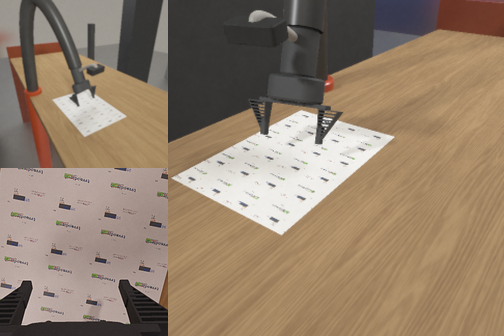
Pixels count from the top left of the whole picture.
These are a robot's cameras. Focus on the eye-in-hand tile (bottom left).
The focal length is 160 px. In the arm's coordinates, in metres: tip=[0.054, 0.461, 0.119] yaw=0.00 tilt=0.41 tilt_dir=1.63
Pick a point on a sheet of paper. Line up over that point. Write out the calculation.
Sheet of paper: at (84, 235)
Spot straight below the gripper: (76, 275)
Gap right in the image ≈ 0.010 m
Gap up in the image ≈ 0.047 m
Image right, in the arm's axes = (cos(yaw), sin(yaw)) = (cos(0.00), sin(0.00)) = (1.000, 0.000)
Image up, in the arm's axes = (-sin(yaw), cos(yaw)) = (0.000, 1.000)
Move = gap right × image right + gap up × image up = 0.010 × (1.000, 0.000) + 0.047 × (0.000, 1.000) = (0.010, 0.047) m
Target = tip + move = (0.054, 0.461) + (0.010, 0.047) = (0.064, 0.508) m
Length of the move = √(0.010² + 0.047²) = 0.048 m
Lined up to begin with (within 0.02 m)? 0.048 ≥ 0.02, so no
